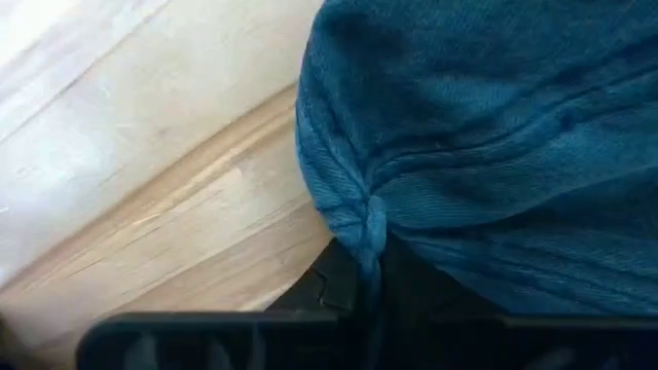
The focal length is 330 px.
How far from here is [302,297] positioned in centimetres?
6.2

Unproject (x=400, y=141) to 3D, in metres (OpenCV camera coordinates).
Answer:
(0.020, -0.013, 0.094)

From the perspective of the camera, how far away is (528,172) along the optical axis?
0.093 m

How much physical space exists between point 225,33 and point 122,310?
9.5cm

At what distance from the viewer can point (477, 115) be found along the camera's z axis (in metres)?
0.090

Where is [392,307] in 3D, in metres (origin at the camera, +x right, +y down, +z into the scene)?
(0.013, 0.026, 0.072)

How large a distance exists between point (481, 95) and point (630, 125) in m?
0.040

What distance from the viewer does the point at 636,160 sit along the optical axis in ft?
0.294

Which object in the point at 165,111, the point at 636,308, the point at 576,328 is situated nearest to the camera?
the point at 576,328

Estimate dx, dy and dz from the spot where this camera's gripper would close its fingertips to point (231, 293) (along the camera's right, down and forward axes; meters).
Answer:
(-0.043, 0.016, 0.001)

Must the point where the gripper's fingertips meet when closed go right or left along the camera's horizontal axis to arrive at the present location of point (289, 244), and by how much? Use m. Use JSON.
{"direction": "left", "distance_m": 0.023}

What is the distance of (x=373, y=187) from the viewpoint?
98mm

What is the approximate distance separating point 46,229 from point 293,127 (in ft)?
0.250

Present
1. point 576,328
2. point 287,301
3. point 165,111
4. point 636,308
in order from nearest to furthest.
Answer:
point 576,328, point 287,301, point 165,111, point 636,308

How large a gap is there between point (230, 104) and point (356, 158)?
0.037 meters

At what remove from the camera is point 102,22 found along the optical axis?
0.072 metres

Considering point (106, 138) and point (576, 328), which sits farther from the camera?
point (106, 138)

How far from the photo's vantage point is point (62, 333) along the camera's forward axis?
0.112 m

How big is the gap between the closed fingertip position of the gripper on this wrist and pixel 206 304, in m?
0.056

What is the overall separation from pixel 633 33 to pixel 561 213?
4.9cm

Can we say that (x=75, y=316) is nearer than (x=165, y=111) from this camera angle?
No

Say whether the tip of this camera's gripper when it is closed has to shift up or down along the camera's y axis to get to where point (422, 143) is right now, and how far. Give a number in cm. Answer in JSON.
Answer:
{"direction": "up", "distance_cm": 3.2}

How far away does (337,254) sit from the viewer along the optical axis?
8.1cm

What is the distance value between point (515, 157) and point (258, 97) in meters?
0.072

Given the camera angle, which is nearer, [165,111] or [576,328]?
[576,328]

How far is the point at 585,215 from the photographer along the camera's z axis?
98 mm

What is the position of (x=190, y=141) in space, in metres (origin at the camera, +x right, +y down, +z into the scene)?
(-0.036, -0.012, 0.086)
